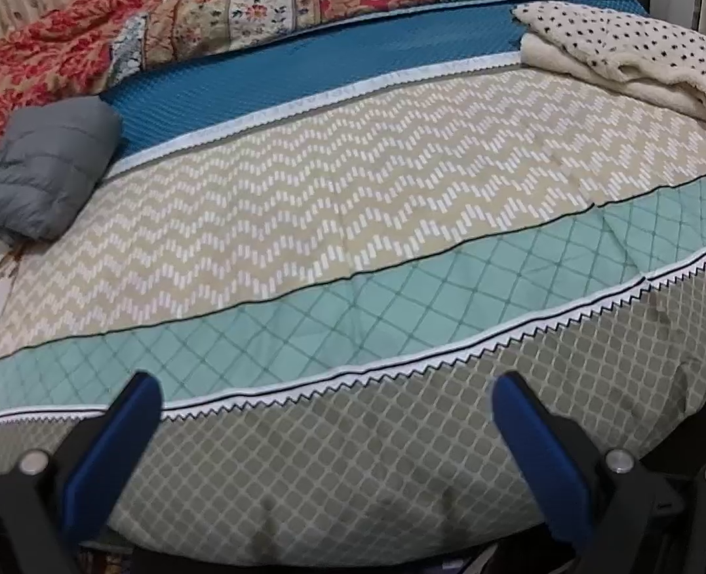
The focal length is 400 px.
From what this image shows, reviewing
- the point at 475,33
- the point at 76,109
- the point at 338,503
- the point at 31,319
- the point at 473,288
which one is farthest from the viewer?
the point at 475,33

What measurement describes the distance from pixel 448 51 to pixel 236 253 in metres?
0.457

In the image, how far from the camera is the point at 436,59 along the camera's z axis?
1.732 ft

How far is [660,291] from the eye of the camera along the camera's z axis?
24.9cm

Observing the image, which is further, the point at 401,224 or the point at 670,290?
the point at 401,224

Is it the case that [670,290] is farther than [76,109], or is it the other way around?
[76,109]

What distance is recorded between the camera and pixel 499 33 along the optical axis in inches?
22.06

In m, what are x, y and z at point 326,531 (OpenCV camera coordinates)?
(-0.014, 0.152, 0.218)

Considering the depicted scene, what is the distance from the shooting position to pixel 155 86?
0.667m

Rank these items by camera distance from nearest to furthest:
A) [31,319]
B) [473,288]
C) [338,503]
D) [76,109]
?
[338,503]
[473,288]
[31,319]
[76,109]

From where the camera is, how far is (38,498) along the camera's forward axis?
0.165 ft

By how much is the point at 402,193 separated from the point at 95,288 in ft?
1.101

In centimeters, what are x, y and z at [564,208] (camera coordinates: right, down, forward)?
(18.7, -6.6, 31.6)

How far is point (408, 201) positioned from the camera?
14.18 inches

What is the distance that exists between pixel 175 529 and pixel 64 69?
2.954 ft

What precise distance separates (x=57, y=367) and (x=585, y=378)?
0.453 meters

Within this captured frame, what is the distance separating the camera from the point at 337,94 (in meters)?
0.515

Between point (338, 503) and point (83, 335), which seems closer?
point (338, 503)

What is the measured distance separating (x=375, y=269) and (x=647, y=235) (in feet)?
0.795

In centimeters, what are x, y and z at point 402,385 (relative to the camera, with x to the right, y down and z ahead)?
(3.3, 6.5, 26.2)

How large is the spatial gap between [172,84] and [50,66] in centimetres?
35.6

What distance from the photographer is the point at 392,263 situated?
1.066ft

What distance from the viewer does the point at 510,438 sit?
3.82 inches
